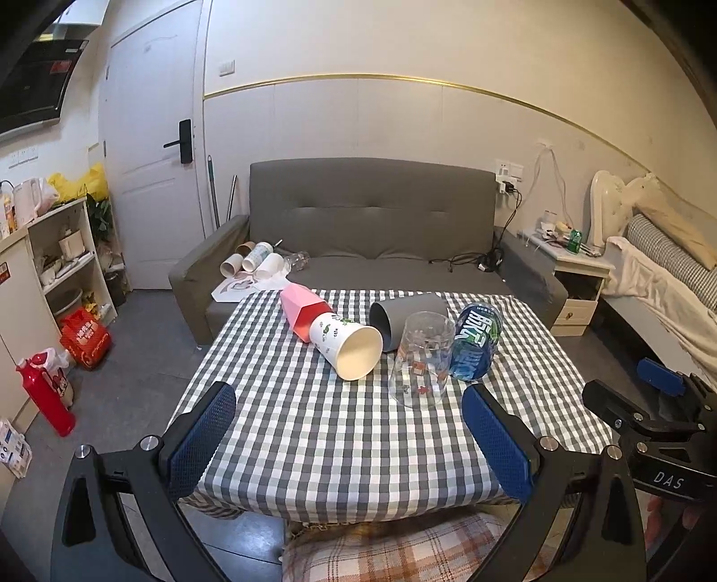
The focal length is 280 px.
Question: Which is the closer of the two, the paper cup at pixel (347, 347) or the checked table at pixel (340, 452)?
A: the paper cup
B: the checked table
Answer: B

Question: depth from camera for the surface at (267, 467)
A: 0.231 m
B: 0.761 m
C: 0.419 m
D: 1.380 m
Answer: A

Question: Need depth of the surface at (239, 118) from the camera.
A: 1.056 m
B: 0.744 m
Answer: A

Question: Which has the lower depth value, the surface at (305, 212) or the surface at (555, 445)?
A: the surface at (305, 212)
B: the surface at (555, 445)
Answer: B

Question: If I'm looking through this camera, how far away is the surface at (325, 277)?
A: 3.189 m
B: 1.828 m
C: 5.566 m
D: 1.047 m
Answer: D

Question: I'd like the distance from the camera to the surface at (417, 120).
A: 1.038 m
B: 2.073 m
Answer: A

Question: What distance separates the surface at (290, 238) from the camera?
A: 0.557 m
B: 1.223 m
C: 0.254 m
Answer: B

